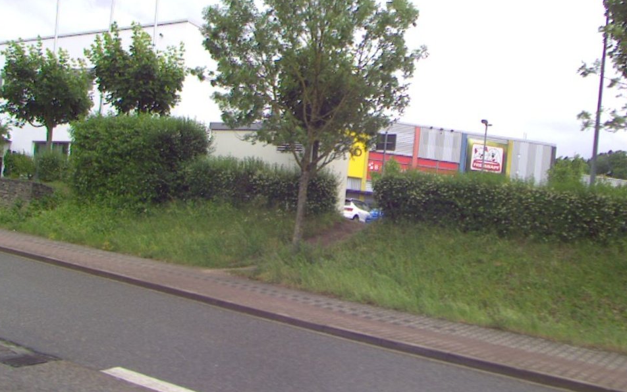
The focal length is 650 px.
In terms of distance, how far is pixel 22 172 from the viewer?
2479 centimetres

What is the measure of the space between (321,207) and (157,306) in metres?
8.17

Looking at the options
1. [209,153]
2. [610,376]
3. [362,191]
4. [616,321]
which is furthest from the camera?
[362,191]

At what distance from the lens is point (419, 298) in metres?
13.2

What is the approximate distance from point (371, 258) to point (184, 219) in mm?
6590

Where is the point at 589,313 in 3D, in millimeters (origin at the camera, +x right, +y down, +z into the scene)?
(5263, 2156, 12216)

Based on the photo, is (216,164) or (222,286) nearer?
(222,286)

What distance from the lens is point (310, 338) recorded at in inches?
356

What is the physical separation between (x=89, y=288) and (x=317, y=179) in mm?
7899

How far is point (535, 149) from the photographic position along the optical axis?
245 feet

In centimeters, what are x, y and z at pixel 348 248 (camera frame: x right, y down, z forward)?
(87, 124, 1594)

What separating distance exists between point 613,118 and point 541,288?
3462mm

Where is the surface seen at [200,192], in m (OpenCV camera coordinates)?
(-3.45, -0.11, 20.03)

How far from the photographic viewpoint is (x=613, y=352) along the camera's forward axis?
10027 mm

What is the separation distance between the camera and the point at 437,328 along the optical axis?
421 inches

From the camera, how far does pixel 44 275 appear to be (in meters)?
12.7

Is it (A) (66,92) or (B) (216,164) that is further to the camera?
(A) (66,92)

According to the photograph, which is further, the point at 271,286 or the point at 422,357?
the point at 271,286

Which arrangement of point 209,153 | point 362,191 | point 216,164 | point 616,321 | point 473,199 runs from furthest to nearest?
point 362,191
point 209,153
point 216,164
point 473,199
point 616,321

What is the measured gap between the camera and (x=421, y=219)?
16415 millimetres

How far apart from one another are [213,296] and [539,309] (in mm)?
6284

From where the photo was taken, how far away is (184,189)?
20599mm

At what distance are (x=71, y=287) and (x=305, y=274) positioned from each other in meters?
4.96
